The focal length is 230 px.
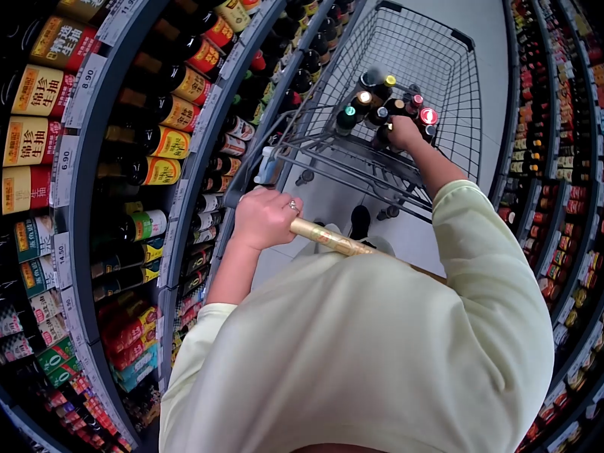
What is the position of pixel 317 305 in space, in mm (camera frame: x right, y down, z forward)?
(14, 72, 202)

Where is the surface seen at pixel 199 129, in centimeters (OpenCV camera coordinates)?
(-23.7, -22.4, 46.3)

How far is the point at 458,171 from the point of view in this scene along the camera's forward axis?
12.47 inches

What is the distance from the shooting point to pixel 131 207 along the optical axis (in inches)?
19.49

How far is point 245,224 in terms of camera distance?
34.4 centimetres

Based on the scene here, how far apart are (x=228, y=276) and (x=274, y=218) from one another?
0.117 metres

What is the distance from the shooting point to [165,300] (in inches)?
23.55

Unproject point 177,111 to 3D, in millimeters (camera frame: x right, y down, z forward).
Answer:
(-249, -227, 372)

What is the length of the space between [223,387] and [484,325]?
0.712 feet

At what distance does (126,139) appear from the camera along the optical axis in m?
0.300

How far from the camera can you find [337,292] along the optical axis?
0.202 meters

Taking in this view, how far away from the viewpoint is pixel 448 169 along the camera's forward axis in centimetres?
33.0

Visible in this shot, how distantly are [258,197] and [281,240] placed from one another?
0.250ft

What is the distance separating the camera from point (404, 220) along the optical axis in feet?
3.990

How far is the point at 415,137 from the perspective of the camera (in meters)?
0.388

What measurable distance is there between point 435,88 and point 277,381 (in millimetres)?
1052
